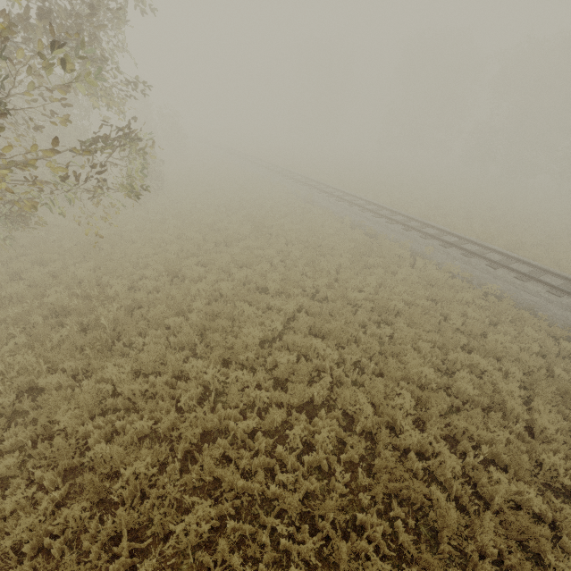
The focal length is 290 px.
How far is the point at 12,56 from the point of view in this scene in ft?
20.4

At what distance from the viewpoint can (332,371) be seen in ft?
25.4

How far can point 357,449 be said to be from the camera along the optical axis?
575 centimetres

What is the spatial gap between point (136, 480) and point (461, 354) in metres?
8.30

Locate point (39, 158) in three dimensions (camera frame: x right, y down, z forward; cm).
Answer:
(-574, -297, 667)

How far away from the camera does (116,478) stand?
475 cm

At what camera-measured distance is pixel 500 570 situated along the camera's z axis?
4.62m

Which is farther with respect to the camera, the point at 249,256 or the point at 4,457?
the point at 249,256

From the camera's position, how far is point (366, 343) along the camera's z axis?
28.1 feet

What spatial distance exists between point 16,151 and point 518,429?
2252cm

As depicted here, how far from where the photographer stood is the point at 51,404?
5893 mm

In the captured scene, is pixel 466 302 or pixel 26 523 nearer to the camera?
pixel 26 523

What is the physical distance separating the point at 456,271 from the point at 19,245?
18.9 meters

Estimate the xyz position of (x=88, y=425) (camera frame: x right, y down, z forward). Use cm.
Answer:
(-395, 281, 572)

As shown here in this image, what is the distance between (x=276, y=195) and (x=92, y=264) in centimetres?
1394

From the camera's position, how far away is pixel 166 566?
4326 millimetres

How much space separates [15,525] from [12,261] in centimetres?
1019

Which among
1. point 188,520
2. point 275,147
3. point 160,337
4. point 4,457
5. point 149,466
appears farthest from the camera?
point 275,147

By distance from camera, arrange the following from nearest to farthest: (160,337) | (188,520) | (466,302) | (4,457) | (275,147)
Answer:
(188,520), (4,457), (160,337), (466,302), (275,147)

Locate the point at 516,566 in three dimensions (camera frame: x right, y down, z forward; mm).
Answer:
(3660, 4452, 4553)

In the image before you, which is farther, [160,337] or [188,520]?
[160,337]

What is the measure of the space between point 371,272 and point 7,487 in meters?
11.9
